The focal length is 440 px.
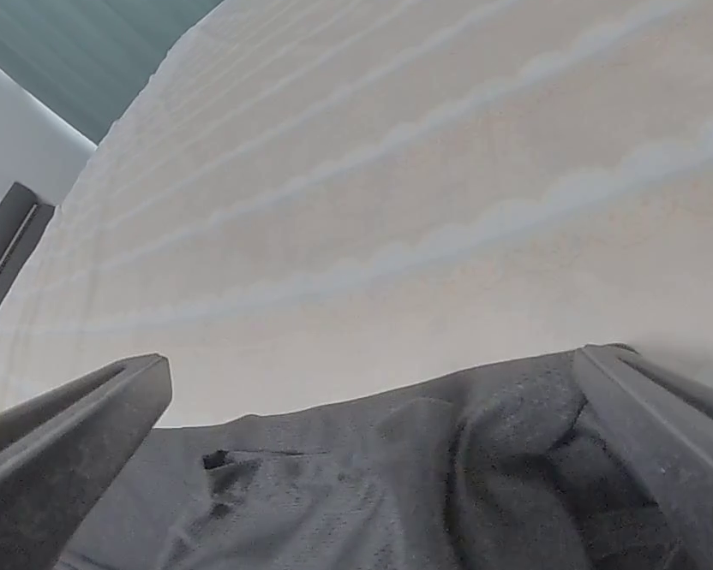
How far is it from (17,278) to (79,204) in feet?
0.832

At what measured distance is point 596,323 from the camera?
0.424ft

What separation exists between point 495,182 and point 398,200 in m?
0.052

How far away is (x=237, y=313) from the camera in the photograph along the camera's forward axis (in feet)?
0.849

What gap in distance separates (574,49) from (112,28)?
2.056 m

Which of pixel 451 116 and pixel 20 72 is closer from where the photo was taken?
pixel 451 116

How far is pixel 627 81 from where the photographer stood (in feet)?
0.482

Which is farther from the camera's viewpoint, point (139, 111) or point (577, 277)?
point (139, 111)

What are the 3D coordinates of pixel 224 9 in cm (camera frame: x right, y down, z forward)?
(-36.1, -70.6, 99.1)

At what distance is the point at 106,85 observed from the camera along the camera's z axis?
1854 mm

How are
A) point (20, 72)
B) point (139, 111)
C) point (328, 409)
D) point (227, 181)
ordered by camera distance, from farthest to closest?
point (20, 72)
point (139, 111)
point (227, 181)
point (328, 409)

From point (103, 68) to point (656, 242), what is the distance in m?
2.307

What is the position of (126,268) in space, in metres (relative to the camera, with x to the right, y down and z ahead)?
(-0.229, -0.007, 0.424)

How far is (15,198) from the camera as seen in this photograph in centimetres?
193.7

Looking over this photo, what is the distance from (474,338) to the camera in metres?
0.156

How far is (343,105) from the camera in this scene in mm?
292

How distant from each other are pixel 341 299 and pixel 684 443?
15.8 centimetres

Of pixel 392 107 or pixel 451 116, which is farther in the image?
pixel 392 107

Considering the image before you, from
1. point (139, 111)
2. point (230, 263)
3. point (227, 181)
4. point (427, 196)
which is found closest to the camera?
point (427, 196)

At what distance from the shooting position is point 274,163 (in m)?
0.318

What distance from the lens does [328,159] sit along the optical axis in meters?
0.271

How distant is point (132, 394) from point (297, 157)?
23.8 centimetres

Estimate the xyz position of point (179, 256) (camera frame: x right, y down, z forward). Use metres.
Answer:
(-0.143, -0.018, 0.351)
